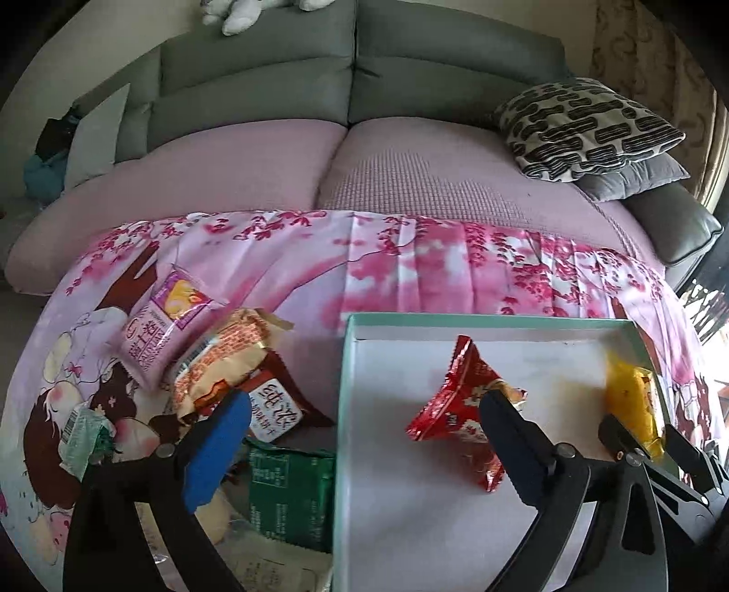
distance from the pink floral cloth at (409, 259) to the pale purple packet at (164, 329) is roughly 22.6 centimetres
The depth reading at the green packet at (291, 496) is 11.6 centimetres.
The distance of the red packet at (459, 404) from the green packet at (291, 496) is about 9.9 centimetres.
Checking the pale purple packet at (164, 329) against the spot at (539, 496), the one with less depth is the spot at (539, 496).
